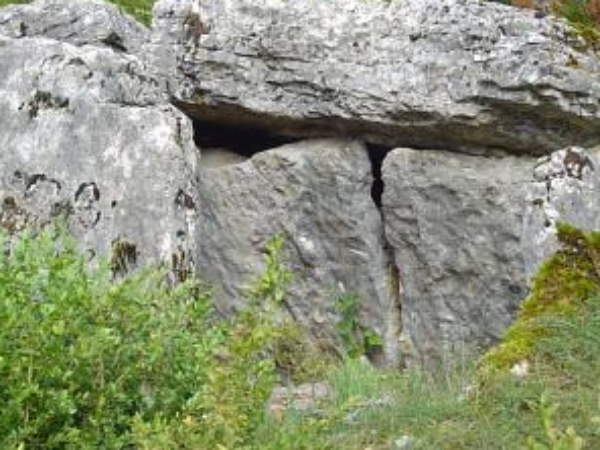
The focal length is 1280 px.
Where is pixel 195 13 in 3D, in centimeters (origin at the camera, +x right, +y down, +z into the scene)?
(-68, -138, 828)

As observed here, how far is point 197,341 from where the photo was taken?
460 cm

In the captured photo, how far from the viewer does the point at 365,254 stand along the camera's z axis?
26.3ft

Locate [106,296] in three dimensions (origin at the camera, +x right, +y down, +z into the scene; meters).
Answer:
(-0.66, 0.25, 4.44)

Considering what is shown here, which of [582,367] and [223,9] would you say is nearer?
[582,367]

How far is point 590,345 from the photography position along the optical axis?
5558mm

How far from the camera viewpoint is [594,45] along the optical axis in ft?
26.7

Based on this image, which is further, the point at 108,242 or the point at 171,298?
the point at 108,242

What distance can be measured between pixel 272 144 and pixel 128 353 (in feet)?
14.3

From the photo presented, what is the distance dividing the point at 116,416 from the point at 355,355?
362 centimetres

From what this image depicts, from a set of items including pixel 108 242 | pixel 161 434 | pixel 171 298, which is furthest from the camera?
pixel 108 242

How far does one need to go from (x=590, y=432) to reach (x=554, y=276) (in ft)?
5.86

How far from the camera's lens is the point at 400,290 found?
314 inches

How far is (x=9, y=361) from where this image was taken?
404 cm

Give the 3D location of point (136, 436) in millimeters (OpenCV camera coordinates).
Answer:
(-459, 596, 3652)

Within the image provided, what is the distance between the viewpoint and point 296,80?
8.09m

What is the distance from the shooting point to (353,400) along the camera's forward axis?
4278 mm

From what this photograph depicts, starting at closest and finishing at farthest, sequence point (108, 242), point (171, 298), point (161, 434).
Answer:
point (161, 434) → point (171, 298) → point (108, 242)

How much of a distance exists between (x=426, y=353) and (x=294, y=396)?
1996mm

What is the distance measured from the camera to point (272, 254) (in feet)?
14.4

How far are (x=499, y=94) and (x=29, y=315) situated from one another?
4327 millimetres

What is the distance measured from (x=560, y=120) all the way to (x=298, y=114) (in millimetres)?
1646
